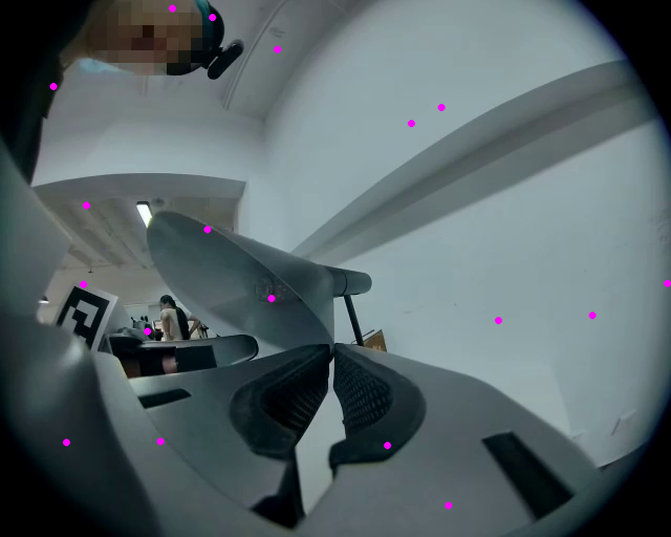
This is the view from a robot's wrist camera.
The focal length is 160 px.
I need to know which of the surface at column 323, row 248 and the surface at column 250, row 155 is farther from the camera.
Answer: From the camera's viewpoint, the farther of the surface at column 323, row 248 and the surface at column 250, row 155 is the surface at column 250, row 155.
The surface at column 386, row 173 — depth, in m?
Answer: The estimated depth of the surface at column 386, row 173 from the camera is 0.429 metres.
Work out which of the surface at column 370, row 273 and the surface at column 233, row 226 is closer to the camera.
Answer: Depth-wise, of the surface at column 370, row 273 and the surface at column 233, row 226, the nearer is the surface at column 370, row 273.
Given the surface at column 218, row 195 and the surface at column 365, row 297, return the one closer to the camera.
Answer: Between the surface at column 218, row 195 and the surface at column 365, row 297, the lens is nearest to the surface at column 365, row 297.
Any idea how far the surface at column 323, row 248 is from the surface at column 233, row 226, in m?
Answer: In the real scene, the surface at column 323, row 248 and the surface at column 233, row 226 are separated by 2.620 metres, point to point.
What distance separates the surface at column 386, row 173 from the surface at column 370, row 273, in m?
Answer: As the crow flies, the surface at column 386, row 173 to the surface at column 370, row 273 is 0.408 metres.
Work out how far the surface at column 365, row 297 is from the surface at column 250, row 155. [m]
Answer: A string stretched from the surface at column 365, row 297 to the surface at column 250, row 155 would measure 1.426 metres.
